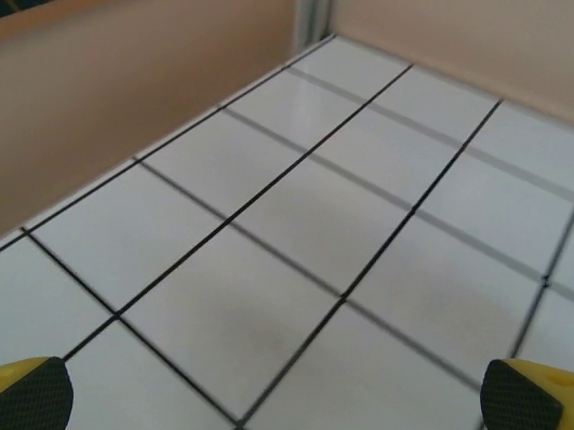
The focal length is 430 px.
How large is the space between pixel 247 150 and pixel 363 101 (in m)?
0.14

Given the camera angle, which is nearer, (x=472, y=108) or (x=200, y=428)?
(x=200, y=428)

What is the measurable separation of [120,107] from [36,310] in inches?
7.17

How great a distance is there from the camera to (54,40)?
0.29 meters

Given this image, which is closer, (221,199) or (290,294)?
(290,294)

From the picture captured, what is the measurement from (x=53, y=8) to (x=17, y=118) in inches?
3.12

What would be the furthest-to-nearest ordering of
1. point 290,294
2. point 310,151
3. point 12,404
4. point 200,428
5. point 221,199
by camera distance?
point 310,151, point 221,199, point 290,294, point 200,428, point 12,404

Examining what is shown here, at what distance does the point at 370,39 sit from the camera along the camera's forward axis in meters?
0.52

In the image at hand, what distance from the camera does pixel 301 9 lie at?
1.625 ft

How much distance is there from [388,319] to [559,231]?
0.16m

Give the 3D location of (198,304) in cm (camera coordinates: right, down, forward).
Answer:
(-5.6, 5.6, 26.6)

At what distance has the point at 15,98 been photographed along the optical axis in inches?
11.25

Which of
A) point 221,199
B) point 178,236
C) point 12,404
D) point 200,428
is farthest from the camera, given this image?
point 221,199

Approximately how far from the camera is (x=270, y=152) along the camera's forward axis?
368 millimetres

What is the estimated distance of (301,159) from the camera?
0.36 meters

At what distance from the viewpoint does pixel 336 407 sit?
0.753 ft

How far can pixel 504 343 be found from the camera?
0.26m

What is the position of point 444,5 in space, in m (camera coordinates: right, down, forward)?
(0.165, -0.219, 0.455)

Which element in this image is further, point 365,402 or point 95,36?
point 95,36

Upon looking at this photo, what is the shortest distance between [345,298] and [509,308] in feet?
0.35

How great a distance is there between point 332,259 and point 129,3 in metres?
0.25

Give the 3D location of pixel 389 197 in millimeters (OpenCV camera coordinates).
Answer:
(81, -14, 341)

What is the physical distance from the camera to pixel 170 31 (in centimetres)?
36.7
